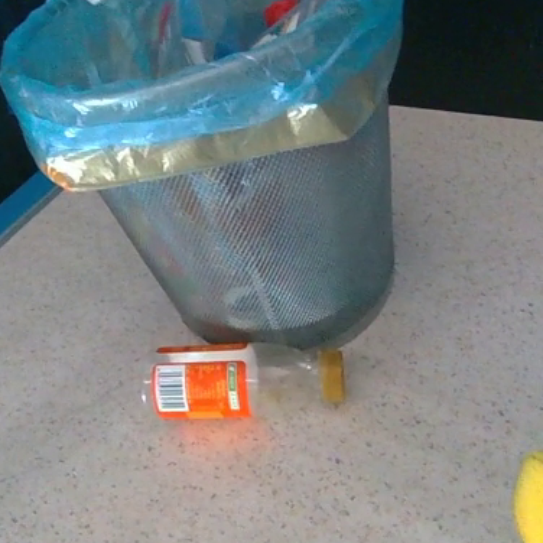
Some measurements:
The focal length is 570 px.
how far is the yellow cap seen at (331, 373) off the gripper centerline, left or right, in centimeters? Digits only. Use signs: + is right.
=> +6.7
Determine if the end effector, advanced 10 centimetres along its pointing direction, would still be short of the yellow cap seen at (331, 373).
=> Yes.
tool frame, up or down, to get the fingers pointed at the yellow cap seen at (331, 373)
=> down
